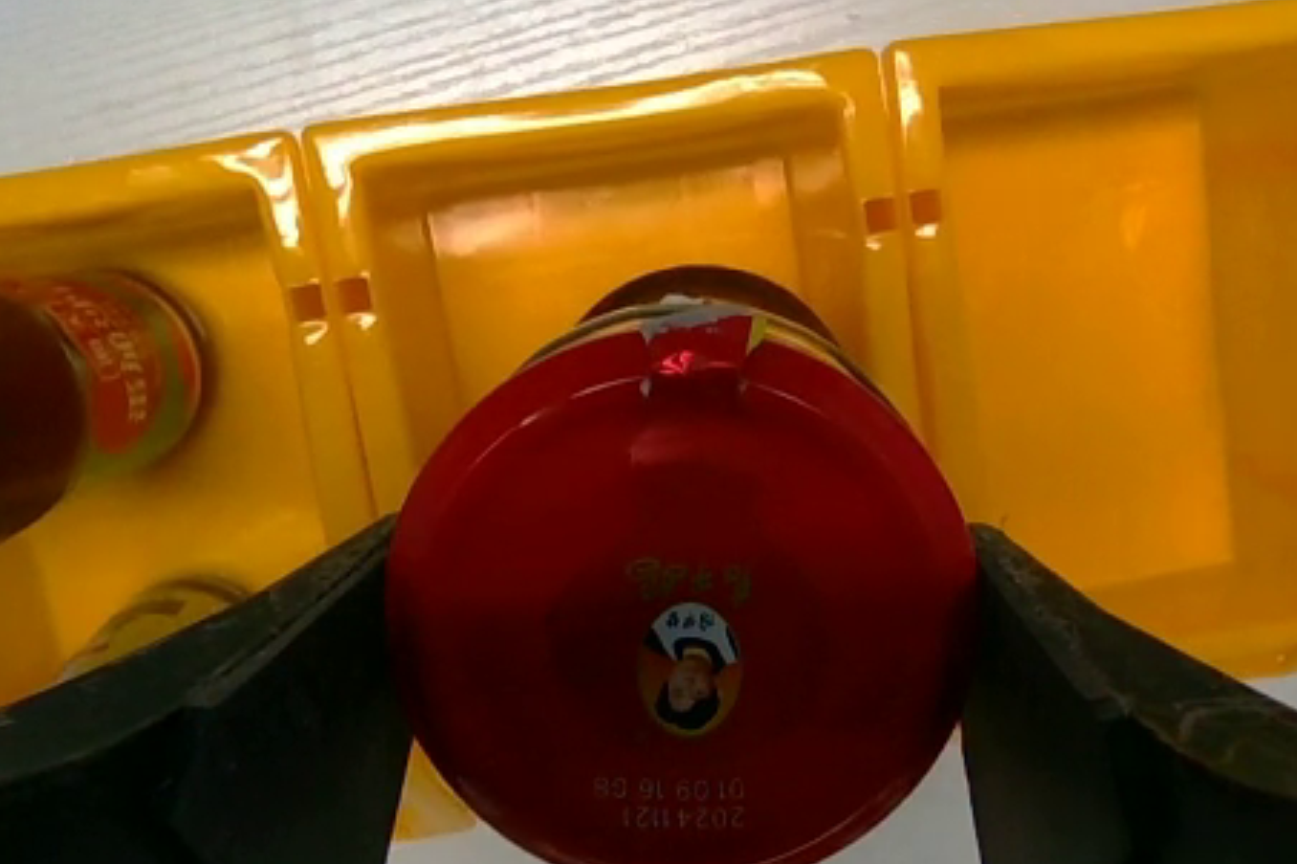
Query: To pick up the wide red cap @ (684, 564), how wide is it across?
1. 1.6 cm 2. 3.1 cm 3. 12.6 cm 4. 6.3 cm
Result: 4
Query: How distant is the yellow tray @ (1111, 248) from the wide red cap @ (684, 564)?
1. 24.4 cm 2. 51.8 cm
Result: 1
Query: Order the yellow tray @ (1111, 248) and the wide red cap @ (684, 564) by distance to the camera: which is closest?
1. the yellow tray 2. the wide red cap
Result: 2
